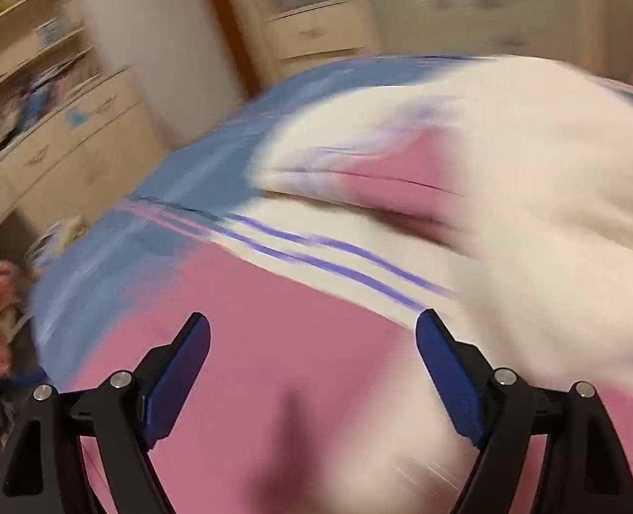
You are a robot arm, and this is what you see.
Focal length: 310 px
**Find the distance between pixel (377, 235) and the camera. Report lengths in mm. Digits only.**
268

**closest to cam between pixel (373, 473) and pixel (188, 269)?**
pixel (373, 473)

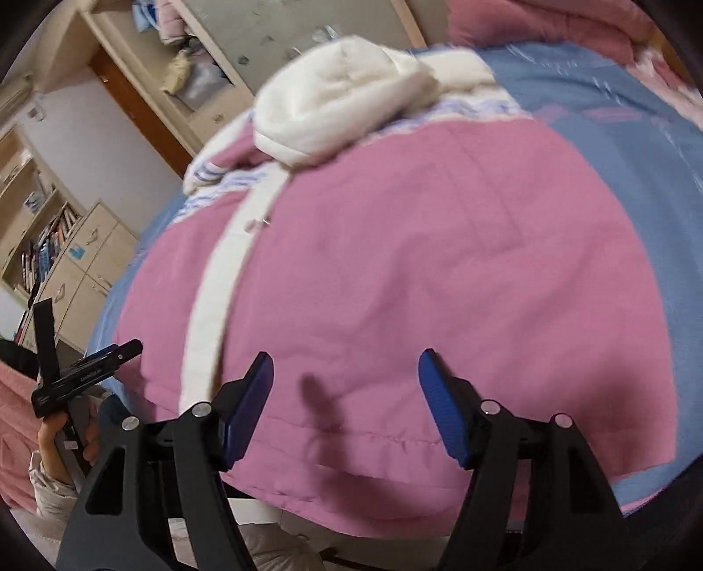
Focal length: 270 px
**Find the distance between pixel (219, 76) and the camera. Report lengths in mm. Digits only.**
944

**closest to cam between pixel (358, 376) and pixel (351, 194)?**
pixel (358, 376)

